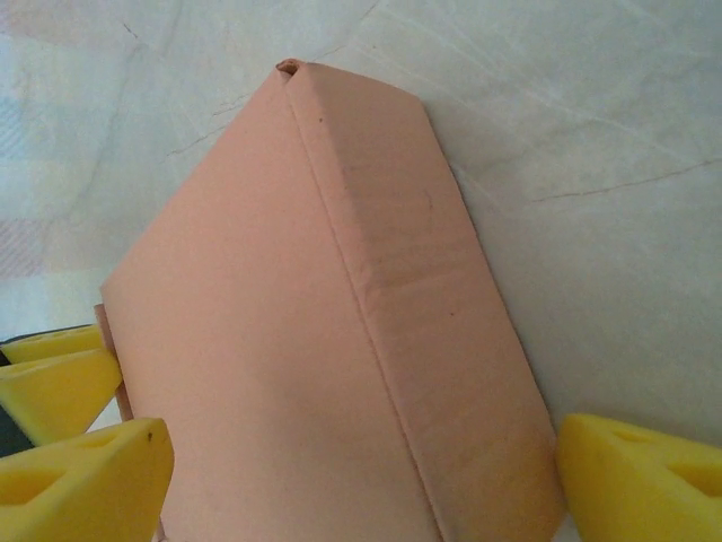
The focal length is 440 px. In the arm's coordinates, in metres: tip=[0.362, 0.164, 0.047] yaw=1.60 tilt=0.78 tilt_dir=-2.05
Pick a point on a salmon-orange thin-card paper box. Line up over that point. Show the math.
Salmon-orange thin-card paper box: at (309, 322)
Going straight down, the gripper lands at: (362, 439)
Gap right in the picture: about -0.007 m
Gap up in the picture: about 0.025 m
Picture right, in the arm's axes = (cos(yaw), sin(yaw)) = (cos(1.60), sin(1.60)) = (-0.029, 1.000)
Picture up, in the arm's axes = (-sin(yaw), cos(yaw)) = (-1.000, -0.029)
Move = gap right * picture right + gap up * picture up = -0.007 * (-0.029, 1.000) + 0.025 * (-1.000, -0.029) = (-0.025, -0.008) m
New position = tip + move = (0.362, 0.164) + (-0.025, -0.008) = (0.337, 0.156) m
Length of the move = sqrt((-0.025)^2 + (-0.008)^2) = 0.026 m
Lined up before moving (within 0.02 m)? 0.026 >= 0.02, so no
